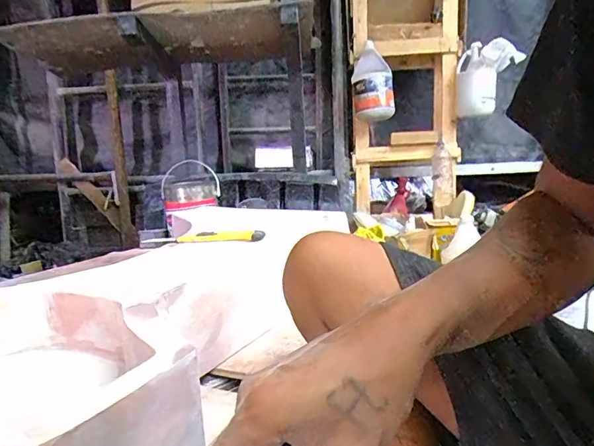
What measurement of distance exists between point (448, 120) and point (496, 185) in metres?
0.544

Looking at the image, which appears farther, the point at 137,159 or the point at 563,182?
the point at 137,159

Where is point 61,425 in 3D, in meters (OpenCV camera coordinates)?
(-0.286, 0.246, 0.555)

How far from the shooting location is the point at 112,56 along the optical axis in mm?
1484

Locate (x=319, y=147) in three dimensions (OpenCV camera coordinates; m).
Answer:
(0.101, -0.331, 2.013)

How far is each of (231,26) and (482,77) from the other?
994mm

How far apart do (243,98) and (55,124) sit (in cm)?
78.8

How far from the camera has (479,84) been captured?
5.626 feet

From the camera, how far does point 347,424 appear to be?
8.42 inches

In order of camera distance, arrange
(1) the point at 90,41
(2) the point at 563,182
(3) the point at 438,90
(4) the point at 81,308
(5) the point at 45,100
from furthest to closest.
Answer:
(3) the point at 438,90
(5) the point at 45,100
(1) the point at 90,41
(4) the point at 81,308
(2) the point at 563,182

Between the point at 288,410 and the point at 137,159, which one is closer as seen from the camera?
the point at 288,410

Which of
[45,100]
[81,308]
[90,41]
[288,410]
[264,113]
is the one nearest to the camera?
[288,410]

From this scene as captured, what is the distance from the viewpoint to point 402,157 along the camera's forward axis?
1.853 meters

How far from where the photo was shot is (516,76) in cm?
213.8

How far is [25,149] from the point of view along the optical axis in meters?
2.057

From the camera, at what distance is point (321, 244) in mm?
502

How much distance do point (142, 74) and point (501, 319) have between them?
5.463 feet

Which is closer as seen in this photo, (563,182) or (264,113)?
(563,182)

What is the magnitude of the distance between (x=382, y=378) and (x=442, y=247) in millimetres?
1348

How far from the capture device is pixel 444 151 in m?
1.831

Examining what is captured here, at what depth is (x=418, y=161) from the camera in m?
1.926

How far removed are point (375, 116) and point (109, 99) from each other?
1061mm

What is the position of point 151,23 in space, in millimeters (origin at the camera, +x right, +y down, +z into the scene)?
(-404, -552, 1261)
